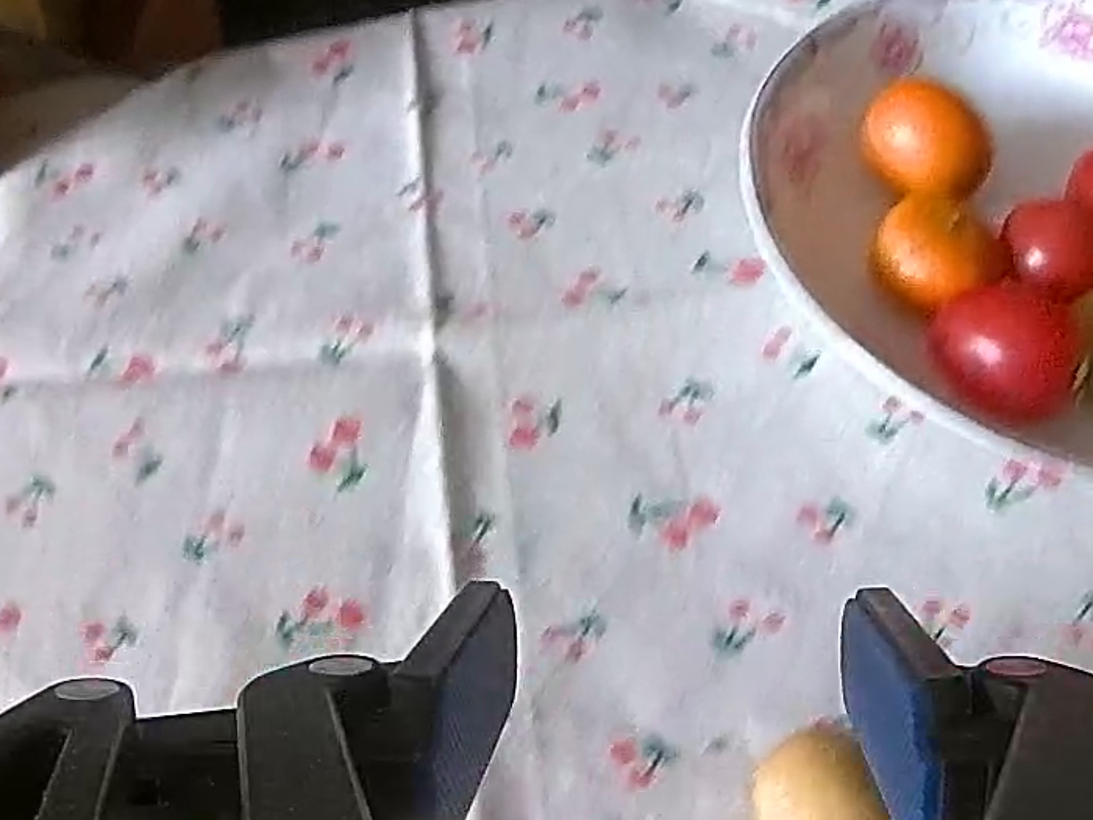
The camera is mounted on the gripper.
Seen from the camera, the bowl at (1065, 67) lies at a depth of 34 centimeters.
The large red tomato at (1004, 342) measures 3 centimeters across.
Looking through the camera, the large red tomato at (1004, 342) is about 24 centimeters away.
